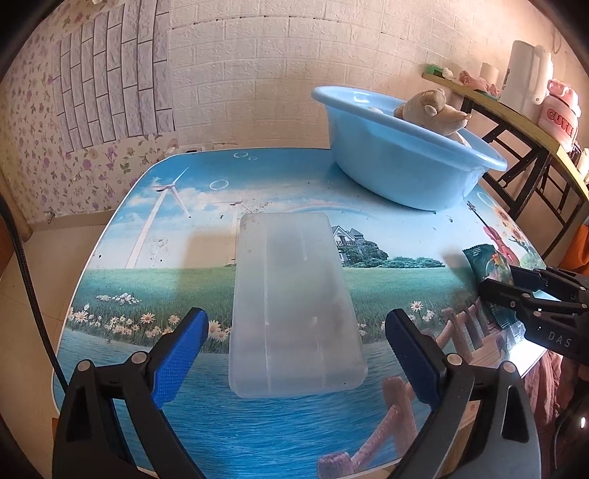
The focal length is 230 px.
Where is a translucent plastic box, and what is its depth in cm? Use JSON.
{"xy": [295, 341], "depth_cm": 12.1}
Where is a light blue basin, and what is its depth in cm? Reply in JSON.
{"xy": [404, 162], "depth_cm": 17.2}
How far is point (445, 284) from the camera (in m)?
0.155
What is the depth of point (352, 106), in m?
0.152
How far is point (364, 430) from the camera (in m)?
0.085
